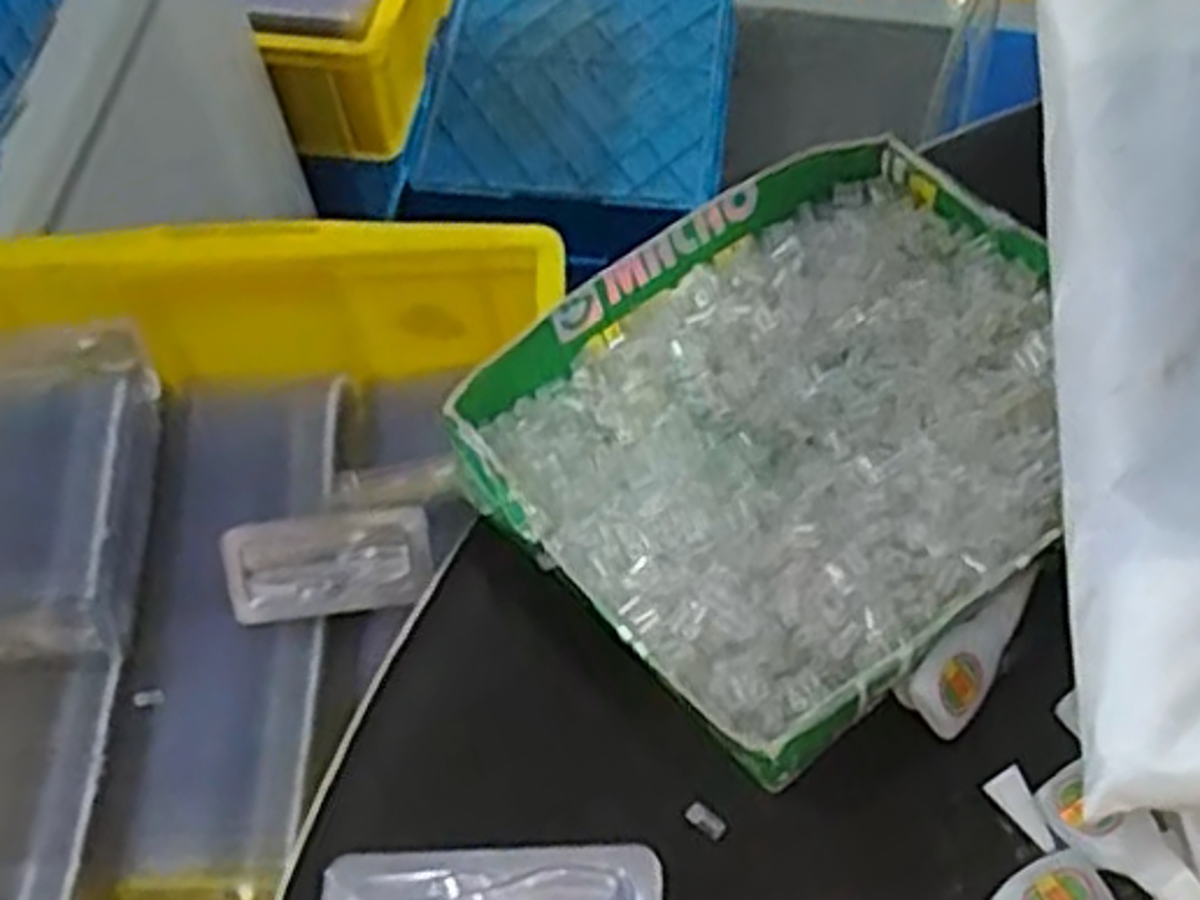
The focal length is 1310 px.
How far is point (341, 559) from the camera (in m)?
0.751
